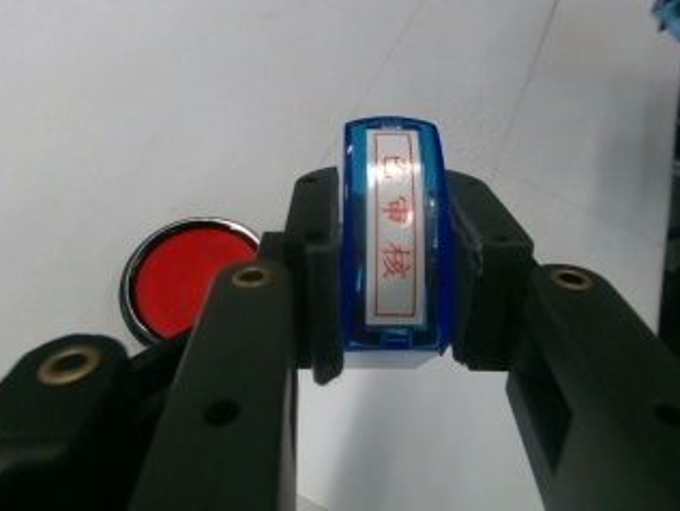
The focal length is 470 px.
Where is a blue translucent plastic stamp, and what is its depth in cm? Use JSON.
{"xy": [395, 237], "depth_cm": 9.4}
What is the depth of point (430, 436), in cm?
20.0
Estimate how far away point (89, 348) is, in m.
0.062
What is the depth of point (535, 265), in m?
0.083
